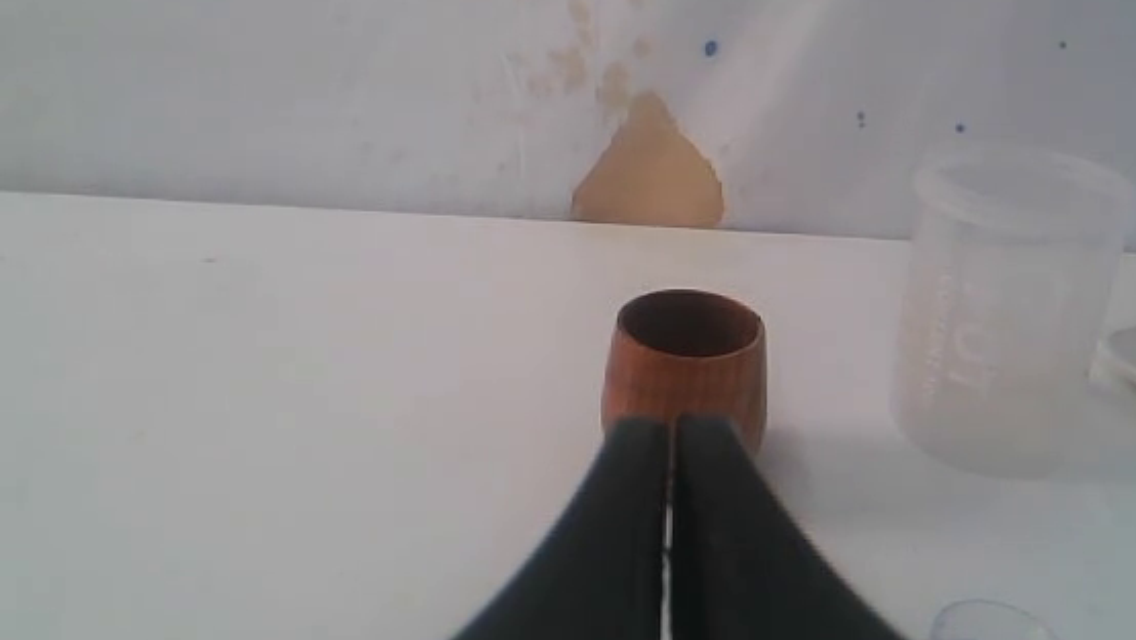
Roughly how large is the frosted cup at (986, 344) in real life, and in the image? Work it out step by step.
Physical size: about 16.3 cm
Edge pixels: (957, 464), (1035, 150)
Size in the image = sqrt((1035 - 957)^2 + (464 - 150)^2) = 324 px
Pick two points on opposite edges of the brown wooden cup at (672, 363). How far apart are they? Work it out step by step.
Physical size: about 7.0 cm
Edge pixels: (610, 353), (766, 378)
Size in the image = sqrt((766 - 610)^2 + (378 - 353)^2) = 158 px
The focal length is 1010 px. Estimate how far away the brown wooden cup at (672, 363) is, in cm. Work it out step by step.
Distance from the camera = focal length * physical size / size in the image = 1010 * 7.0 / 158 = 44.7 cm
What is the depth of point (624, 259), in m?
0.704
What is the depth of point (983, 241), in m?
0.449
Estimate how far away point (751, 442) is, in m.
0.446
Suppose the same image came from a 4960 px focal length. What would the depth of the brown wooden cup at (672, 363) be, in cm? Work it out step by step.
Distance from the camera = focal length * physical size / size in the image = 4960 * 7.0 / 158 = 219.7 cm
